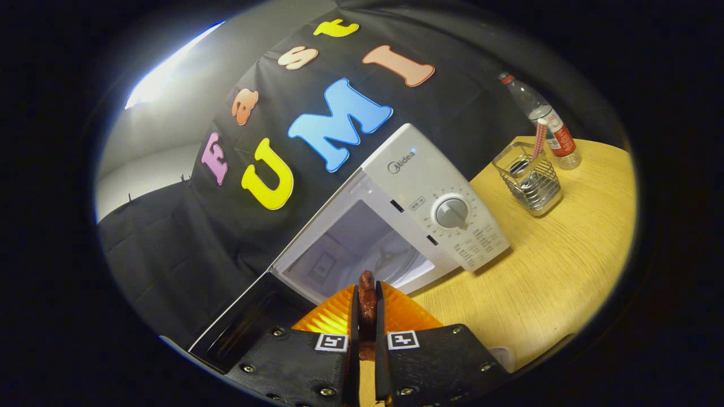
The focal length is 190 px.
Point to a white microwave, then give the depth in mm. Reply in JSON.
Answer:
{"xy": [435, 186], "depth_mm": 186}

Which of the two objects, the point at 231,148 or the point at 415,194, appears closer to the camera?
the point at 415,194

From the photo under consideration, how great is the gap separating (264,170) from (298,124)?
0.293 meters

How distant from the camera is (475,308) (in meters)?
0.184

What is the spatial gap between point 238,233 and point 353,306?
44.04 inches

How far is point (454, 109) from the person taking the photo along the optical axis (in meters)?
0.496

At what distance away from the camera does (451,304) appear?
0.224m

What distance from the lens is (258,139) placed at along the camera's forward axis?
704mm

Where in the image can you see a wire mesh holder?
(529,181)

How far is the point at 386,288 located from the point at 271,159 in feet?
2.679

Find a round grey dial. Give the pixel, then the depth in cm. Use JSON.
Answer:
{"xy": [451, 212], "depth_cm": 18.9}

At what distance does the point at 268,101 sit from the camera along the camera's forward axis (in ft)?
2.064

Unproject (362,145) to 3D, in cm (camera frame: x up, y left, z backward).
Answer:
(26.4, 2.1, -61.8)

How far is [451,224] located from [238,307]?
37.5cm

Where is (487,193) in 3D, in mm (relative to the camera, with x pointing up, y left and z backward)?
(48, -292, -387)

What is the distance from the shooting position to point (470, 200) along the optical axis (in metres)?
0.185

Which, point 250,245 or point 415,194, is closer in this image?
point 415,194

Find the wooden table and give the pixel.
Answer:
(565,265)

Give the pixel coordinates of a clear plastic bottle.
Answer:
(540,118)

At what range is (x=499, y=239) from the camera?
0.197 metres

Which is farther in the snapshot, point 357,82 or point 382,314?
point 357,82

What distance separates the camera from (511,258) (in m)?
0.202
